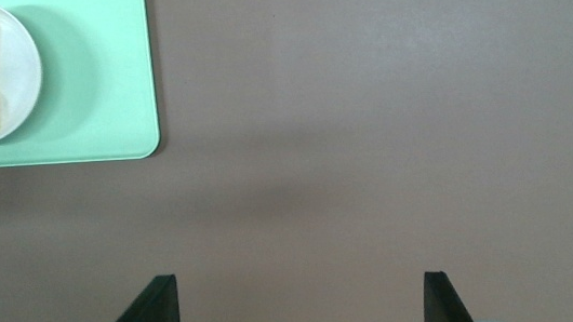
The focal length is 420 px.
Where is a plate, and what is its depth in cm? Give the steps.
Location: (17, 61)
Endpoints: (11, 14), (11, 132)
Size in pixels = 132 - 14 = 118 px
True size ~ 17.1 cm
Depth = focal length * true size / size in pixels = 420 * 17.1 / 118 = 60.9 cm
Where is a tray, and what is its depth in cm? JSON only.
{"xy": [94, 113], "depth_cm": 62.3}
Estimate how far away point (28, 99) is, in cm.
61.6
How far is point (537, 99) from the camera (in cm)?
60.1
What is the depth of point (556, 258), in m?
0.628
